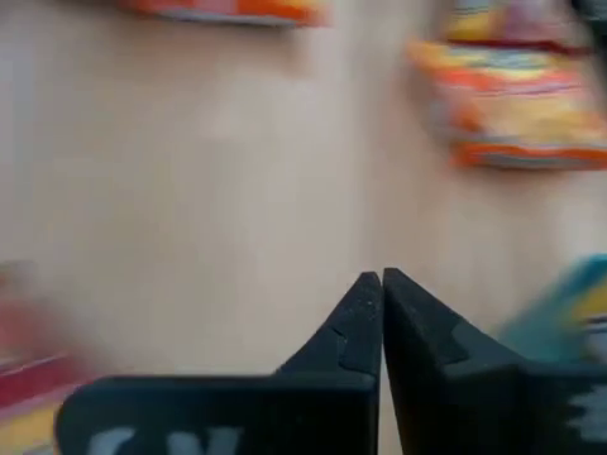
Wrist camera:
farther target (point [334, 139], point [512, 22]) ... Point [512, 22].
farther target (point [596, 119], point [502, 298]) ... Point [596, 119].
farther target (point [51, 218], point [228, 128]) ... Point [228, 128].
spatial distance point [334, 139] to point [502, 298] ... 137 mm.
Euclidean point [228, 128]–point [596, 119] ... 249 mm.
